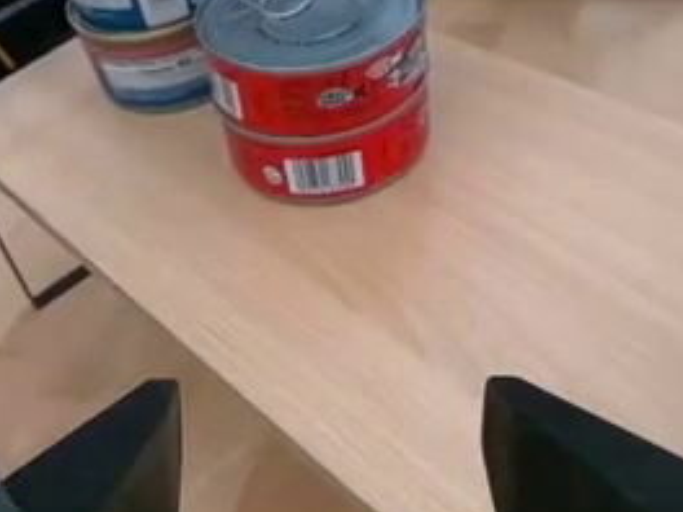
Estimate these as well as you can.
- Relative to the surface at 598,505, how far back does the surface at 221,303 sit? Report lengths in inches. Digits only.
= 8.9
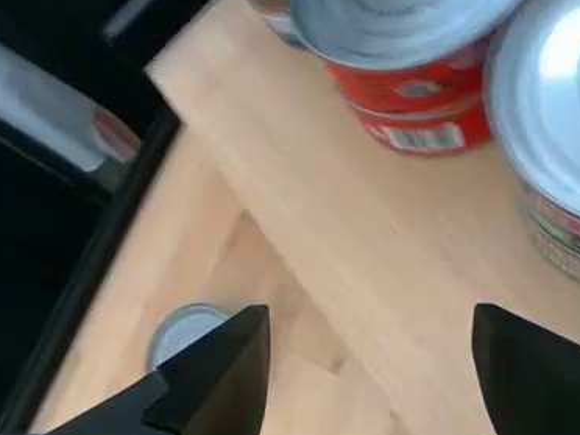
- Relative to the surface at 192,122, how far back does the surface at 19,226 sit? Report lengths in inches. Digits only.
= 42.5
